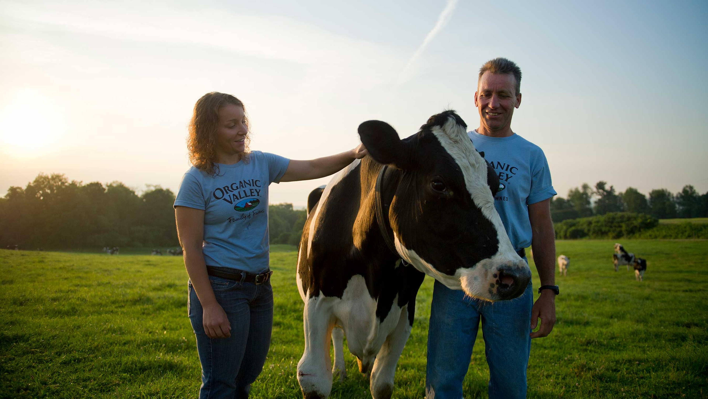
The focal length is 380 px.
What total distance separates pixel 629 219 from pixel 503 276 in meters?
55.9

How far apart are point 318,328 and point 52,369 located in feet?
12.6

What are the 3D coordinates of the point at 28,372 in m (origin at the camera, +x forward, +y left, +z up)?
(4.54, 3.85, -2.04)

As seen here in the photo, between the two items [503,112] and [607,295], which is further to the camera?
[607,295]

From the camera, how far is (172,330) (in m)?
6.52

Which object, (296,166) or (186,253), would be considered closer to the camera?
(186,253)

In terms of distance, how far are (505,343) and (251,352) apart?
72.7 inches

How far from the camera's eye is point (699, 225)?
124 ft

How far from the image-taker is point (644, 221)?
45.3 meters

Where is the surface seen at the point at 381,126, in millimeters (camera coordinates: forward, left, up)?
(2334, -168, 441)

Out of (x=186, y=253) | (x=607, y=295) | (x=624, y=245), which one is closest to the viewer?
(x=186, y=253)

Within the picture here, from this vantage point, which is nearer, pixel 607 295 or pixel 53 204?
pixel 607 295

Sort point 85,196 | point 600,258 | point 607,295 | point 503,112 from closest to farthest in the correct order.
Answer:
point 503,112 < point 607,295 < point 600,258 < point 85,196

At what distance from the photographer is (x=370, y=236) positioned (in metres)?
2.74

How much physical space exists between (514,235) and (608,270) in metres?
22.4

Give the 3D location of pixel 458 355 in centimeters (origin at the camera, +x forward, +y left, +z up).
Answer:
(282, -77, -114)

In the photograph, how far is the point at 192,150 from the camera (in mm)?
2629

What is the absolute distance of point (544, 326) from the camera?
2752mm

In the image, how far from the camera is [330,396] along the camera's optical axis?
14.0 feet

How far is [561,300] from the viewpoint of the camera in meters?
11.5

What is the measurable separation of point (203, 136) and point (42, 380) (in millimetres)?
3953

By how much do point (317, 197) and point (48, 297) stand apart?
294 inches

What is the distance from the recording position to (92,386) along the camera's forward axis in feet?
14.0
